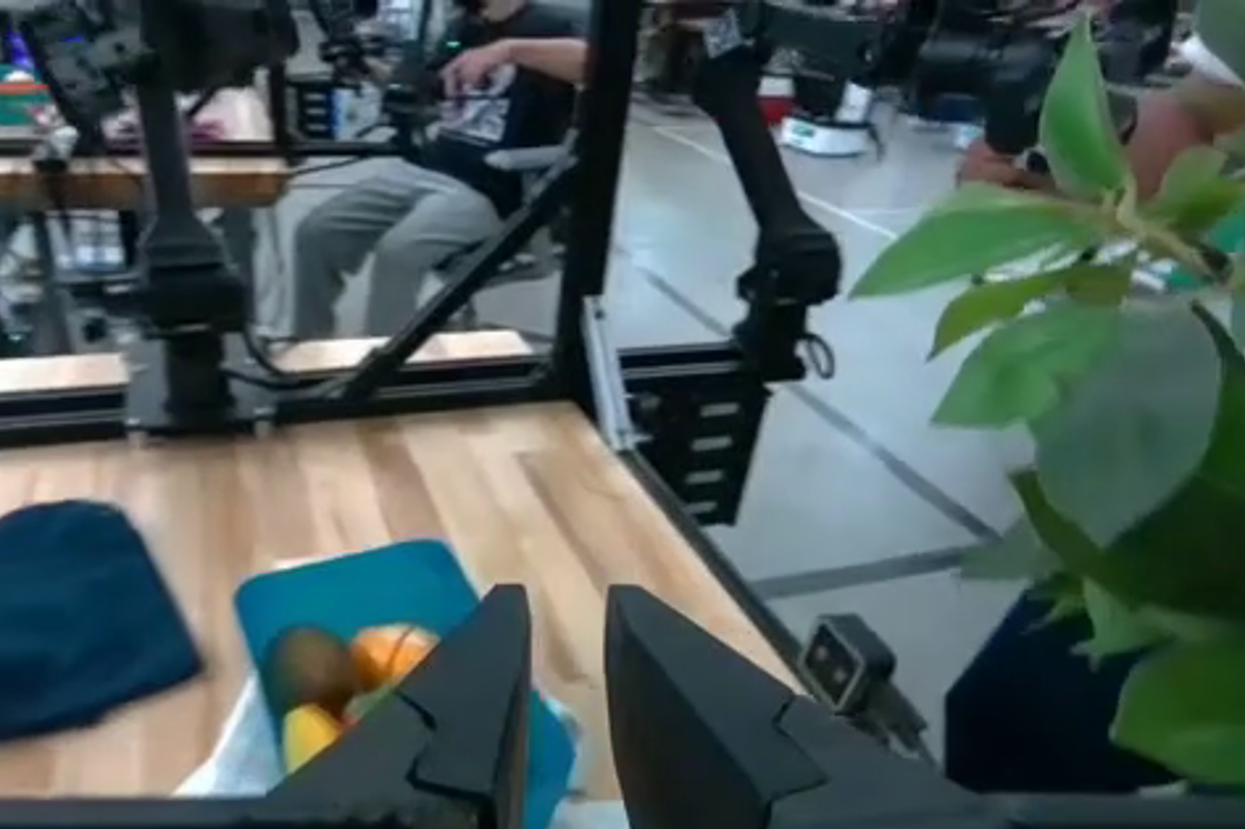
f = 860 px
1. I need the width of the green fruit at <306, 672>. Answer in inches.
2.0
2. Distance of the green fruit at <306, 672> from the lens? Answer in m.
0.451
